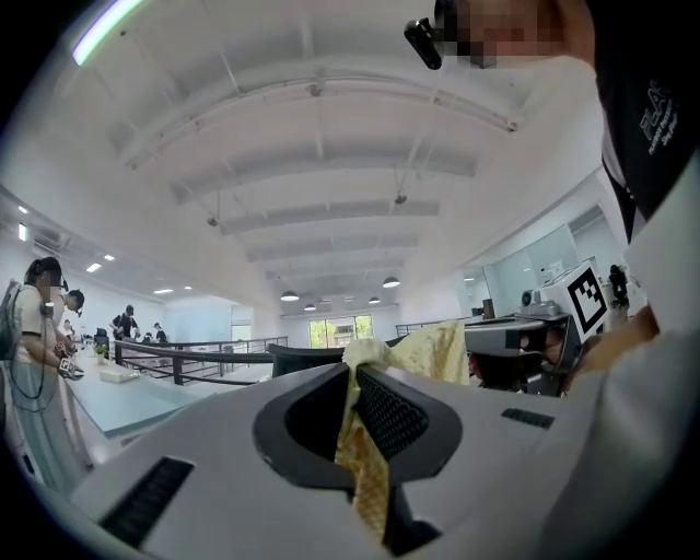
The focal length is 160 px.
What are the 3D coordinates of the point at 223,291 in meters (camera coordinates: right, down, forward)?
(-3.523, 0.287, 3.980)

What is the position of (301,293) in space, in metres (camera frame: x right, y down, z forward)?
(-1.995, 0.520, 6.721)

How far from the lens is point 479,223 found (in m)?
2.751

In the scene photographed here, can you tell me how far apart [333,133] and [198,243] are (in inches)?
144.46

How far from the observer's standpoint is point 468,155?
2190mm

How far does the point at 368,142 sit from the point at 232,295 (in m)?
5.129

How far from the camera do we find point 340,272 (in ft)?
20.358

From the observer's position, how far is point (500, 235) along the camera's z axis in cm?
229.9

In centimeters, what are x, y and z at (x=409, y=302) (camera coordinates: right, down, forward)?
(257.0, 90.0, 671.5)

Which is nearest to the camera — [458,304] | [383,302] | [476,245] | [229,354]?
[229,354]

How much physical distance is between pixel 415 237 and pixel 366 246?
5.743 ft

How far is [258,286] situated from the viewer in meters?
5.779

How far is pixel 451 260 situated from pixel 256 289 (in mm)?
6418

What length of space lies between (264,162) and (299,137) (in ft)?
2.477

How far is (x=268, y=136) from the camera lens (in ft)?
5.954

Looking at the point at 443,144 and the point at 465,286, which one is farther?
the point at 465,286

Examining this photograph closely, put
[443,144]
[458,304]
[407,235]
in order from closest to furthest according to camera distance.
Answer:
[443,144] < [458,304] < [407,235]

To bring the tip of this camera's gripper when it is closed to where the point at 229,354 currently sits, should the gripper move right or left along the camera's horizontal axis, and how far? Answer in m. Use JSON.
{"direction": "left", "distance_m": 0.955}

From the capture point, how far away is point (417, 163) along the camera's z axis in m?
2.440

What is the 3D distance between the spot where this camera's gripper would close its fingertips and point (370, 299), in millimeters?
6843

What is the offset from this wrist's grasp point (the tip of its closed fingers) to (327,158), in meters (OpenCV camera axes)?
(-0.371, -2.144, 2.286)

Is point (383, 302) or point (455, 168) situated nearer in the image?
point (455, 168)

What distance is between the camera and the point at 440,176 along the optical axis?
2.573 metres

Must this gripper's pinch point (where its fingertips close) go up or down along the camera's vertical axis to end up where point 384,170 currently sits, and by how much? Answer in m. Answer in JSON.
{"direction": "up", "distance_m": 2.021}

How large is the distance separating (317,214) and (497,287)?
565.8cm

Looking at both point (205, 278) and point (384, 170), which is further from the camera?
point (205, 278)

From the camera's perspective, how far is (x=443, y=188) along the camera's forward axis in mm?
3230
